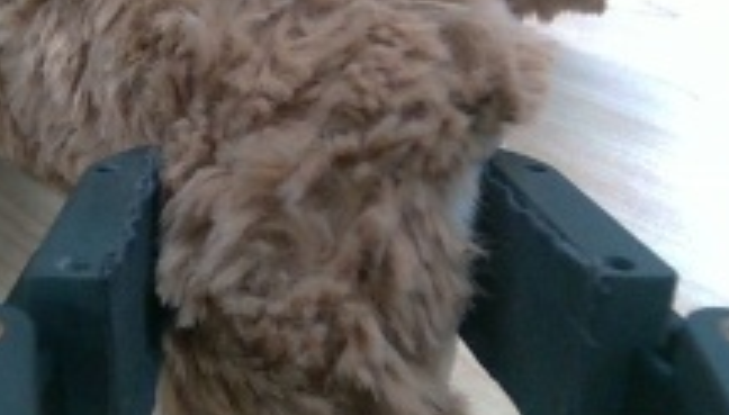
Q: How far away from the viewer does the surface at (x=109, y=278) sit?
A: About 6.8 cm.
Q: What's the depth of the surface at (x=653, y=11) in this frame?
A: About 28.1 cm.
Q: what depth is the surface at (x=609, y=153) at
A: About 21.7 cm.
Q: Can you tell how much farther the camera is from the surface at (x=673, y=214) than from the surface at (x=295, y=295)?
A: About 12.1 cm.
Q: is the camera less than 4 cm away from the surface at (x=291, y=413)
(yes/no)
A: No.
